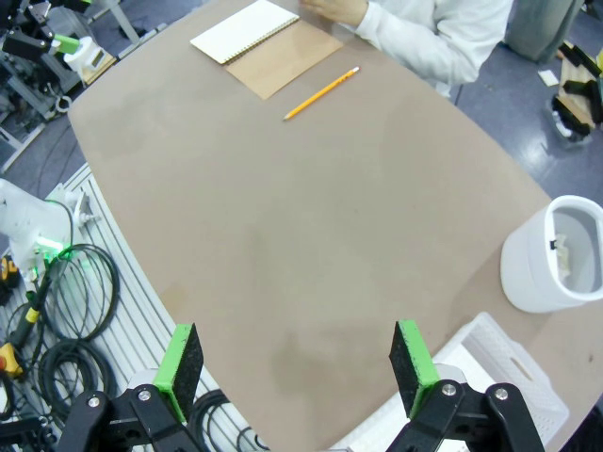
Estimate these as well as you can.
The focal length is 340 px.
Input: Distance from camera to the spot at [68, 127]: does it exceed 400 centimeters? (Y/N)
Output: N
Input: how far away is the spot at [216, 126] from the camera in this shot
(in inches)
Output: 22.9 inches
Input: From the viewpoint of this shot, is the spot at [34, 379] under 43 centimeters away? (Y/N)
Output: N
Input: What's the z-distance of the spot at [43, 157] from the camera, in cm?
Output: 179.5 centimeters
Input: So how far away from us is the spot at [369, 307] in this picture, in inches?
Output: 18.1 inches
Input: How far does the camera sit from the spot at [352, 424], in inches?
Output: 16.3 inches
